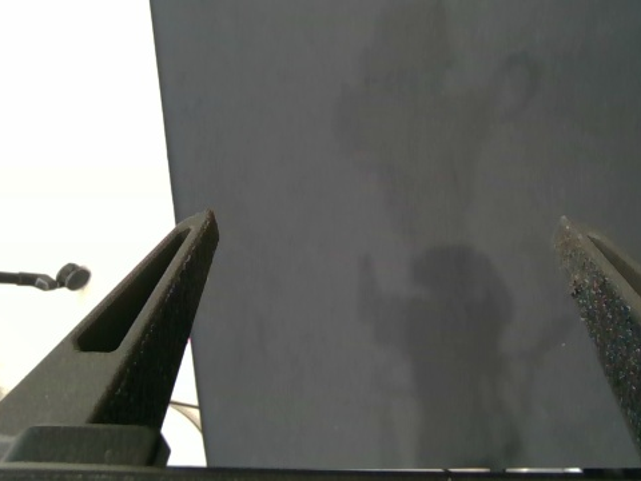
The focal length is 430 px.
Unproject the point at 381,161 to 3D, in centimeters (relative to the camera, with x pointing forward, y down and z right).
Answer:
(40.0, -7.4, 5.7)

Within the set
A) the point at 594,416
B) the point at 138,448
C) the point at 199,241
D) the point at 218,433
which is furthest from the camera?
the point at 218,433

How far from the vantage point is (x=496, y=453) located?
1.234ft

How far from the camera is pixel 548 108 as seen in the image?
36.0cm

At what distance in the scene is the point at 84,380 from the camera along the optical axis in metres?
0.074

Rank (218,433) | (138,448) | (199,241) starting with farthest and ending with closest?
(218,433)
(199,241)
(138,448)

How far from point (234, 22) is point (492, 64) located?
0.254 metres

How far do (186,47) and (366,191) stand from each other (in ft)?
0.791

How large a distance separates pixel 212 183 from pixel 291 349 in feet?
0.603

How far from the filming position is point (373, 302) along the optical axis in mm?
405

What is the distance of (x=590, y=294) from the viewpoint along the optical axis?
103 millimetres

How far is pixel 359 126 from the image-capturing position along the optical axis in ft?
1.329

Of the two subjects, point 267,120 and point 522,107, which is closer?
point 522,107

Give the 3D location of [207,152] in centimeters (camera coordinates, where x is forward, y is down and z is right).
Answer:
(44.8, -8.9, -11.3)

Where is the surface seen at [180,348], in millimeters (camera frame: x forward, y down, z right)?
(100, 24, -31)

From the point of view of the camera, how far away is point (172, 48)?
45.7 cm

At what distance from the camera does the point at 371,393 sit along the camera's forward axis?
0.407m

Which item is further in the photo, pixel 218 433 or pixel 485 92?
pixel 218 433

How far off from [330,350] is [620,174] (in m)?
0.300

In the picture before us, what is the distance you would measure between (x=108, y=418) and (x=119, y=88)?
50.1 centimetres

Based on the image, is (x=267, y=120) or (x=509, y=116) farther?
(x=267, y=120)

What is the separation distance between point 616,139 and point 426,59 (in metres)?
0.177

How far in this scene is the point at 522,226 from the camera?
368 millimetres
